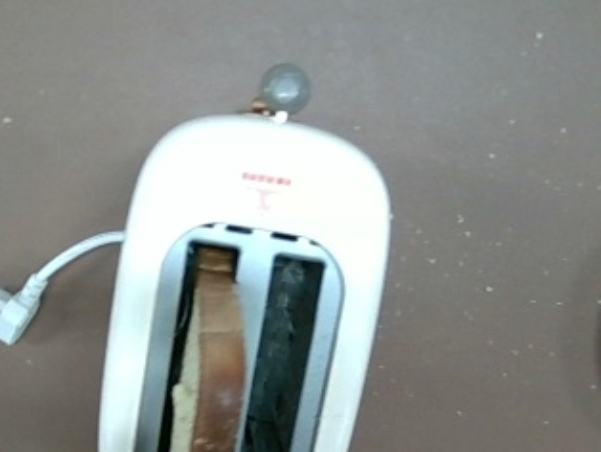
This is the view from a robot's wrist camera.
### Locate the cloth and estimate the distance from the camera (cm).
No cloth in view, so I can't say.

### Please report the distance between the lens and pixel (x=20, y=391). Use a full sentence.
Pixel (x=20, y=391) appears at a camera distance of 50.5 cm.

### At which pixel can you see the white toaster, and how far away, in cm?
(x=259, y=190), 34.8 cm

